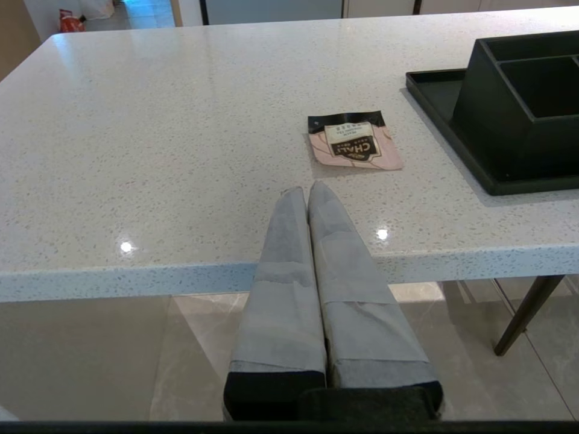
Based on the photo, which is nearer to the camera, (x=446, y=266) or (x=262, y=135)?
(x=446, y=266)

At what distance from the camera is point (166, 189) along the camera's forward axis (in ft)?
1.263

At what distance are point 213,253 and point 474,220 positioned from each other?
0.229 metres

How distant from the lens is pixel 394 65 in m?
0.576

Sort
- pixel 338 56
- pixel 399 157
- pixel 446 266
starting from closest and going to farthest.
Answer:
pixel 446 266, pixel 399 157, pixel 338 56

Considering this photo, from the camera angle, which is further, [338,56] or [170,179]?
[338,56]

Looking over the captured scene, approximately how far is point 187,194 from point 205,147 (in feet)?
0.258

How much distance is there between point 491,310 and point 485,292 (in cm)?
7.0

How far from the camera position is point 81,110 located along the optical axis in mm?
493

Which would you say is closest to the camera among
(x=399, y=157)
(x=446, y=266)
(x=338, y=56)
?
(x=446, y=266)

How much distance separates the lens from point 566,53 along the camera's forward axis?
43.0cm

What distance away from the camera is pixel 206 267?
0.319 m

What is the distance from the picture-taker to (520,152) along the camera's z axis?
1.171 ft

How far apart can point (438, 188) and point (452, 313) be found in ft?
3.504

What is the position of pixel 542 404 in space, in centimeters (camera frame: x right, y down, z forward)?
(70.6, 52.5, 112.2)

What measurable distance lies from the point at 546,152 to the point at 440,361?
1001 millimetres

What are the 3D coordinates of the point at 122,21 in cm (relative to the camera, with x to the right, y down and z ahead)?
(-108.7, -126.7, 249.3)

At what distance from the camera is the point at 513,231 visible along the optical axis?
1.122 feet

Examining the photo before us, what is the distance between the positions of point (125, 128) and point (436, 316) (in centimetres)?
116.4

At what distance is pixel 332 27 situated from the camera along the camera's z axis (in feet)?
2.252

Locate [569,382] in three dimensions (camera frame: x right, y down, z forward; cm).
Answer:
(80.4, 47.8, 116.0)

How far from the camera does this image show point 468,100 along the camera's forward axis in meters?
0.423
